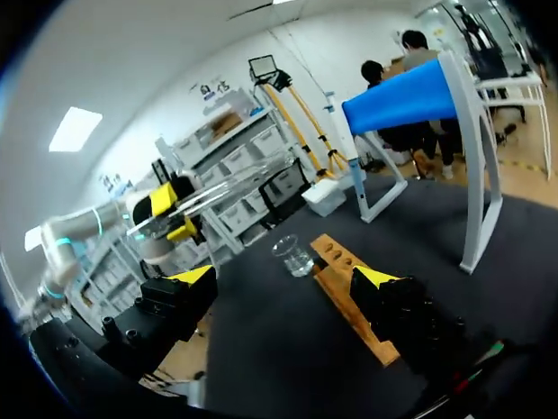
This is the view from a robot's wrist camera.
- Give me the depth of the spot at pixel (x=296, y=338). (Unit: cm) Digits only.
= 27.3
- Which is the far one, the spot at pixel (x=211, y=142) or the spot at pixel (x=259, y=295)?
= spot at pixel (x=211, y=142)
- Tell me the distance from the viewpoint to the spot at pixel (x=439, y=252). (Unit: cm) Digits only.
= 22.1
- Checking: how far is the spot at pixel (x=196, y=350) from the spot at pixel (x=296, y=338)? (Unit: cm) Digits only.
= 180.0
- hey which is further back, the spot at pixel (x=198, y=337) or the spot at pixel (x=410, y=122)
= spot at pixel (x=198, y=337)
